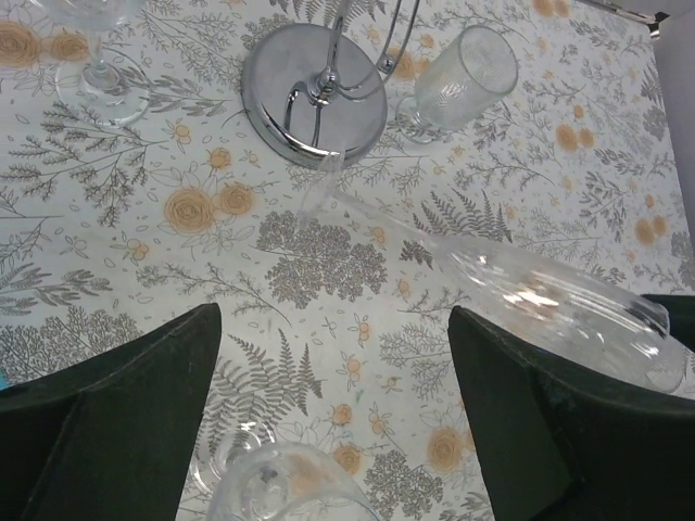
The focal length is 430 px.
<question>Pixel (331, 90) is how far from pixel (329, 204) (cm)? Leave out the unit.</question>
<answer>10.6</answer>
<question>What depth does the camera see pixel (277, 124) at (cm)? Leave out the unit.</question>
<answer>38.2</answer>
<question>Guess how far pixel (266, 376) is from the lens. (Unit: cm) Leave out the unit.</question>
<answer>35.8</answer>
<question>Not the pixel distance, the real one: how far is pixel (402, 488) from pixel (266, 376) (cm)? Leave out the unit.</question>
<answer>16.7</answer>
<question>Let me know the depth of pixel (331, 90). (Unit: cm) Leave out the unit.</question>
<answer>39.7</answer>
<question>Find the real distance, not the image one, between pixel (21, 367) and pixel (277, 124). (Unit: cm) Leave out the unit.</question>
<answer>27.3</answer>
